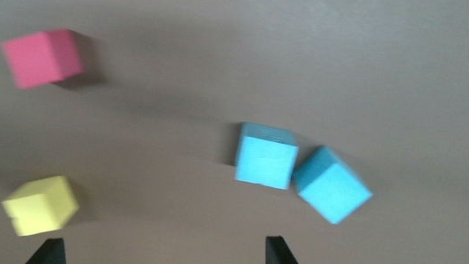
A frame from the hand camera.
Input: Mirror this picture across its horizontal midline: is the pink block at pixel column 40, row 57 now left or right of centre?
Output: left
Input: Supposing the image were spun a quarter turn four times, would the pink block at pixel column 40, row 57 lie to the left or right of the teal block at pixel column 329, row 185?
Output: left
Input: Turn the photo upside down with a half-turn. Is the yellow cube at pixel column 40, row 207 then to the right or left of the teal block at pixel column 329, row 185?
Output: right
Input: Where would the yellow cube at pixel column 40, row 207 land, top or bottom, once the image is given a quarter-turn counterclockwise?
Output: bottom
